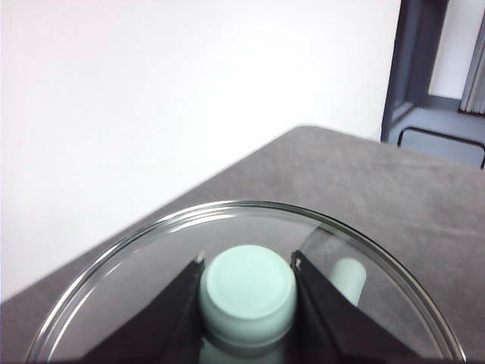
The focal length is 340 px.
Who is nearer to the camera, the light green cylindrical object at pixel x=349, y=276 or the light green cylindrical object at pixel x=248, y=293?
light green cylindrical object at pixel x=248, y=293

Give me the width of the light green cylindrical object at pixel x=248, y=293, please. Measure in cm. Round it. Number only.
3

